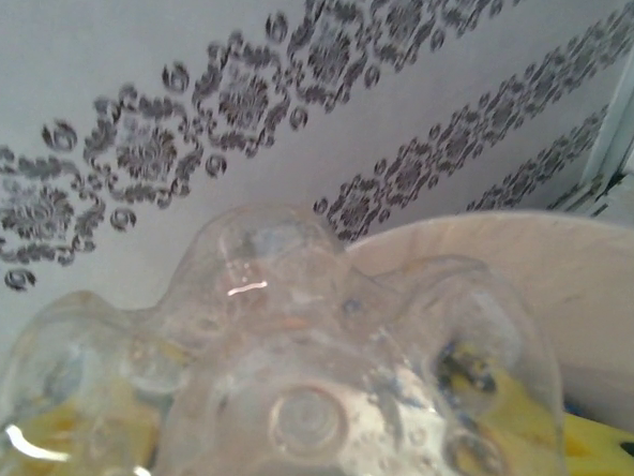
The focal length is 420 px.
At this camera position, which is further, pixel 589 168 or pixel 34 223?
pixel 589 168

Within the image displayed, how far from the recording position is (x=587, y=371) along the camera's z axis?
0.23 metres

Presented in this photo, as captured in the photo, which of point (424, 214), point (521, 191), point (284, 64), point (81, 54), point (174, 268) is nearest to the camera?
point (81, 54)

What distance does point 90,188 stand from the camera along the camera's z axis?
210 mm

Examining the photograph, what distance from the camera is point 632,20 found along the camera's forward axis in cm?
44.5

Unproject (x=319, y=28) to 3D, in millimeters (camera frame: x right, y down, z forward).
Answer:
(1, -117, 236)

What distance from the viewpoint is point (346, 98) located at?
0.906 feet

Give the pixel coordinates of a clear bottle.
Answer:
(297, 390)

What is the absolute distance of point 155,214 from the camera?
241mm

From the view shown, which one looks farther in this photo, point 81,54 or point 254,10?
point 254,10

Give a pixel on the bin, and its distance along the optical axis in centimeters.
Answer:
[532, 272], 21.6 centimeters

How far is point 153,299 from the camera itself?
0.28 meters

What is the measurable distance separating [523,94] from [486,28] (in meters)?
0.11

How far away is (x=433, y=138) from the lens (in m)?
0.36

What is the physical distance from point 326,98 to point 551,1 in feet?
0.75

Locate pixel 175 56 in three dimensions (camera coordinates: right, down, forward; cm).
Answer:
(-6.7, -8.6, 19.9)

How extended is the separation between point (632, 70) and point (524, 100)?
0.667 ft

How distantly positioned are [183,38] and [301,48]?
68 millimetres

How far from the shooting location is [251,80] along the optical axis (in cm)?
22.9
